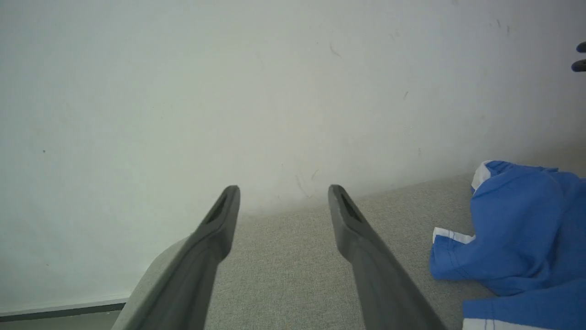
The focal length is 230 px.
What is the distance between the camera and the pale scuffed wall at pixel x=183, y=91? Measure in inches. 16.2 in.
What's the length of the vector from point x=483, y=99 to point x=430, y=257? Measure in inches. 14.1 in.
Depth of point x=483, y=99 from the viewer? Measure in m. 0.413 m.
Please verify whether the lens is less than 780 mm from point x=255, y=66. Yes.
